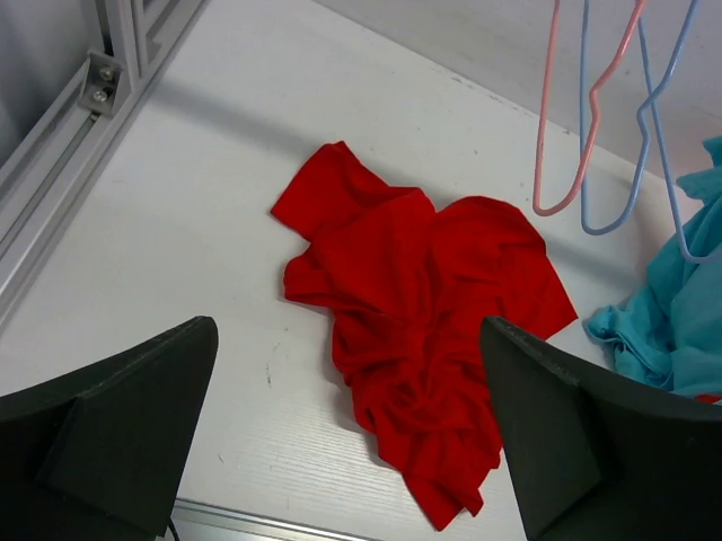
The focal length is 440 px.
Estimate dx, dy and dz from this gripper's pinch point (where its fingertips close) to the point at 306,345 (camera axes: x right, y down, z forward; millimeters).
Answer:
(-55, 57, 318)

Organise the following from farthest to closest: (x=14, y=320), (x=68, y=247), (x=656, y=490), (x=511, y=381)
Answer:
(x=68, y=247) > (x=14, y=320) > (x=511, y=381) > (x=656, y=490)

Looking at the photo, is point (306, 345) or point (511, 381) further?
point (306, 345)

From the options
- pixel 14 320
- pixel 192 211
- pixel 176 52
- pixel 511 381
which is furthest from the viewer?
pixel 176 52

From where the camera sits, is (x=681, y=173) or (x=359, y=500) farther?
(x=681, y=173)

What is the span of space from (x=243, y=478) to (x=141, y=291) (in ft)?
0.666

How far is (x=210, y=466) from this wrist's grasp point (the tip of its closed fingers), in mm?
315

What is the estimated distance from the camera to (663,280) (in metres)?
0.683

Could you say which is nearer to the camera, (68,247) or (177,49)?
(68,247)

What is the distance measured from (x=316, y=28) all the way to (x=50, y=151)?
42.6 centimetres

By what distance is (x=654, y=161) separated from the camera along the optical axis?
2.733 ft

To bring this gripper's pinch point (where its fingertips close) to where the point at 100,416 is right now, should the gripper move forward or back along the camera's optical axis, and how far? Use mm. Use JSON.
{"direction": "back", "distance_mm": 65}

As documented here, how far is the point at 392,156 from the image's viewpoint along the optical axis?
621mm

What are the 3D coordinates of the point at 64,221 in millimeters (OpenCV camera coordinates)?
(-288, -53, 420)

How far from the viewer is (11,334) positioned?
37.7cm

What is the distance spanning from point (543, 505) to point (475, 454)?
395 millimetres

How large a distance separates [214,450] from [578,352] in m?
0.477

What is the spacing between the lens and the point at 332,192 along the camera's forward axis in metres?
0.545

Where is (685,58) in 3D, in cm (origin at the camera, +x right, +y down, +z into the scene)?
(48.6, -33.0, 65.9)

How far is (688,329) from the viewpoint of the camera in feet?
1.903

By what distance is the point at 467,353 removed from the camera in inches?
19.28

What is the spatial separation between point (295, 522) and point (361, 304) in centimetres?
21.8

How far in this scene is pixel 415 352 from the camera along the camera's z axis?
15.64 inches

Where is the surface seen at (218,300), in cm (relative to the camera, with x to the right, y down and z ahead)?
(-15.0, 2.5, 45.3)

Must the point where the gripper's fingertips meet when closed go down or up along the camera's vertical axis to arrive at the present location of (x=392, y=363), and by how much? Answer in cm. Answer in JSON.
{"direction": "down", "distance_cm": 6.4}

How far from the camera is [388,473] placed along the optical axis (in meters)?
0.443

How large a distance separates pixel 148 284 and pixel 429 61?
0.577m
